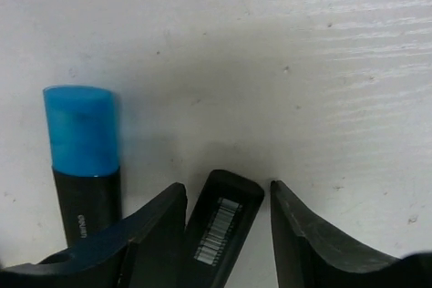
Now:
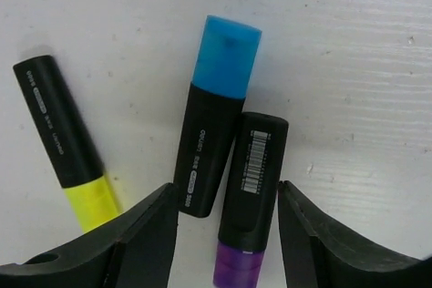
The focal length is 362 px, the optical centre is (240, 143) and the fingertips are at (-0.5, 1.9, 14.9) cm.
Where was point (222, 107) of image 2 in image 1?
[94, 187]
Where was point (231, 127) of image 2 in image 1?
[110, 206]
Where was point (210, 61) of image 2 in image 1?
[65, 142]
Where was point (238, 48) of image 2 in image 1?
[91, 121]
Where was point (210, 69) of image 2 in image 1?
[70, 150]
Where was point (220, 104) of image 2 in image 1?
[90, 185]
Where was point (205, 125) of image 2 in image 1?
[81, 209]
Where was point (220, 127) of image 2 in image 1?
[97, 208]
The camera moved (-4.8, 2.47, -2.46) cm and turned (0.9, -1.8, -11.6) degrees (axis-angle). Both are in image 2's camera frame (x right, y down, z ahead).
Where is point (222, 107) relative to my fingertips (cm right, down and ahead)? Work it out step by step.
Same point in image 1: (94, 187)
Lens distortion: small
With the camera's turn undone = (94, 187) rotated by (-0.9, 1.8, 11.6) degrees = (100, 163)
Parallax in x = 100 - 222 = -122 px
Pixels from centre = 100 - 240 = -140 px
Depth = (focal length * move right - pixels from centre * move ahead) / parallax = (362 * (-4.8) - (-140) * (-2.46)) / (-122) = (-1737.6 - 344.4) / (-122) = -2082 / (-122) = 17.1 cm
Right of the camera = (x - centre x) * depth / focal length = (222 - 240) * 17.1 / 362 = -0.9 cm
Down from the camera = (y - centre y) * depth / focal length = (107 - 143) * 17.1 / 362 = -1.7 cm
From the fingertips = (right, down, depth) - fingertips = (-0.9, -1.7, 17.1) - (-0.5, 1.9, 14.9) = (-0.4, -3.6, 2.2) cm
Between the fingers? no
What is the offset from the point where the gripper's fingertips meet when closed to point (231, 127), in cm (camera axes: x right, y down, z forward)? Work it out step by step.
Same point in image 1: (110, 206)
Lens distortion: small
With the camera's turn undone = (110, 206) rotated by (-0.9, 1.8, 11.6) degrees = (112, 185)
Parallax in x = 112 - 231 = -119 px
Pixels from centre = 112 - 240 = -128 px
Depth = (focal length * move right - pixels from centre * move ahead) / parallax = (362 * (-4.8) - (-128) * (-2.46)) / (-119) = (-1737.6 - 314.88) / (-119) = -2052.48 / (-119) = 17.2 cm
Right of the camera = (x - centre x) * depth / focal length = (231 - 240) * 17.2 / 362 = -0.4 cm
Down from the camera = (y - centre y) * depth / focal length = (127 - 143) * 17.2 / 362 = -0.8 cm
From the fingertips = (right, down, depth) - fingertips = (-0.4, -0.8, 17.2) - (-0.5, 1.9, 14.9) = (0.1, -2.7, 2.3) cm
Between the fingers? no
